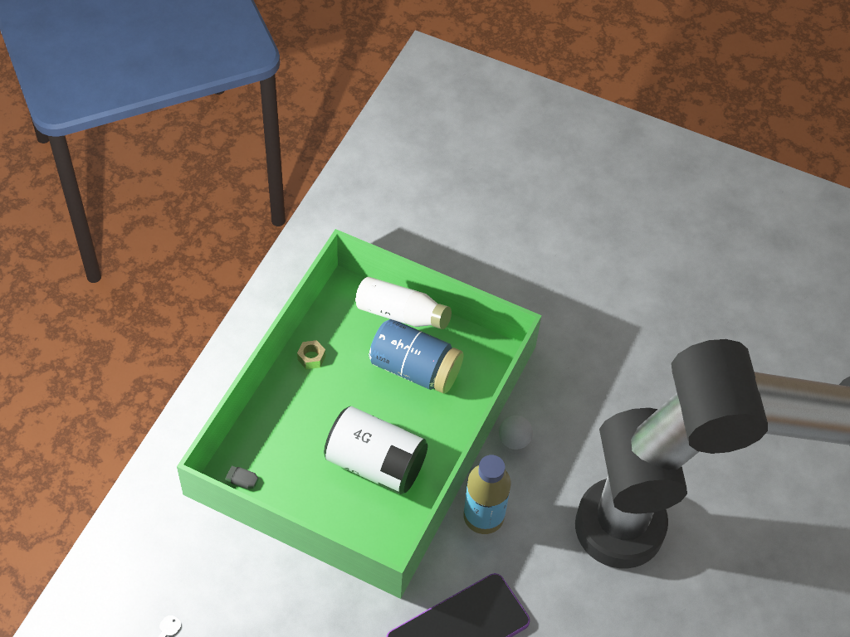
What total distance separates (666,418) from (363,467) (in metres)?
0.397

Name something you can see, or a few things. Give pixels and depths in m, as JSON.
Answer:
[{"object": "bottle", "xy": [401, 303], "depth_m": 1.824}, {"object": "key", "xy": [169, 626], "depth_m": 1.673}]

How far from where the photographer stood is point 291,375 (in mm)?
1868

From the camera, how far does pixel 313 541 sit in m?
1.692

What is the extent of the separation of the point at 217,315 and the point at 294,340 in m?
0.896

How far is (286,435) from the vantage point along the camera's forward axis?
181.9 centimetres

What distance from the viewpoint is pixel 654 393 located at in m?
1.877

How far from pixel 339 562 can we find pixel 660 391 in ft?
1.590

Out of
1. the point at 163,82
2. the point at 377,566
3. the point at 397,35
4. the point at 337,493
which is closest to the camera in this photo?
the point at 377,566

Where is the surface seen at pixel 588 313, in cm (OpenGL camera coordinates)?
(22.0, 0.6, -194.3)

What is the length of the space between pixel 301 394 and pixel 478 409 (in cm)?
22.9

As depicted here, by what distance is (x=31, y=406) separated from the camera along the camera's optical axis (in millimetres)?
2639

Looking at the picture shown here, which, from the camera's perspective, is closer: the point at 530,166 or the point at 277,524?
the point at 277,524

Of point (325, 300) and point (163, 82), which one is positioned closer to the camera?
point (325, 300)

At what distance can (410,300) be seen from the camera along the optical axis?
1821 mm

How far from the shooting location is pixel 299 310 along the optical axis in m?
1.890

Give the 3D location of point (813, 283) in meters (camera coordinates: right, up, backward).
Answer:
(0.537, 0.049, -1.986)

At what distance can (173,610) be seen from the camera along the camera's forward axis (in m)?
1.688
